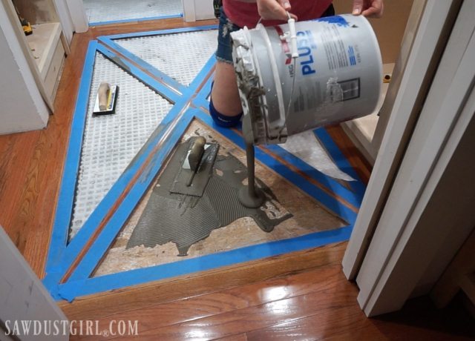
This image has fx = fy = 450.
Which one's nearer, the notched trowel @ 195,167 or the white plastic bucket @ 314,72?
white plastic bucket
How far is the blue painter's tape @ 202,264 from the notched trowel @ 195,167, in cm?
37
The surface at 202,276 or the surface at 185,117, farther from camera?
surface at 185,117
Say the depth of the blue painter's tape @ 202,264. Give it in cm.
130
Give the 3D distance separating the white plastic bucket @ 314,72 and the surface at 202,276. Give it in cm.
63
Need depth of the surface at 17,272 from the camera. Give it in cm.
93
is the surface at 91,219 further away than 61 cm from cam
yes
